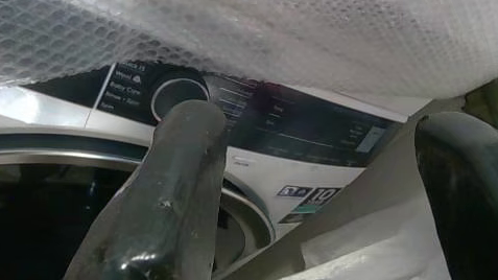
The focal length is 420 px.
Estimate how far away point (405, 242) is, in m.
0.50
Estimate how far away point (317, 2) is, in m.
0.29
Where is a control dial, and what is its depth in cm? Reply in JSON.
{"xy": [179, 89], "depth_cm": 34.8}
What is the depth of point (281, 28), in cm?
31.3
